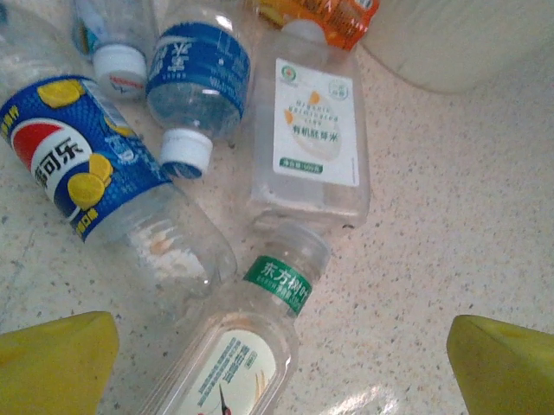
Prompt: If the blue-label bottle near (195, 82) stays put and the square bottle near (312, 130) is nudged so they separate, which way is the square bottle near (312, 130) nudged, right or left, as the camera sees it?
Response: Right

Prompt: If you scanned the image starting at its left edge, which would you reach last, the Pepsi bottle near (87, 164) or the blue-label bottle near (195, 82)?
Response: The blue-label bottle

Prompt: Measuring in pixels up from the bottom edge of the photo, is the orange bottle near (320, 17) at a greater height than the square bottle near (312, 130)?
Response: Yes

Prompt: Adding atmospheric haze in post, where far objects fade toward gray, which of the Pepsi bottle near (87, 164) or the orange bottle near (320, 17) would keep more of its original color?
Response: The Pepsi bottle

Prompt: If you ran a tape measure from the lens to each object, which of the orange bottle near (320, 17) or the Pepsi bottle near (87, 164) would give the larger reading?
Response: The orange bottle

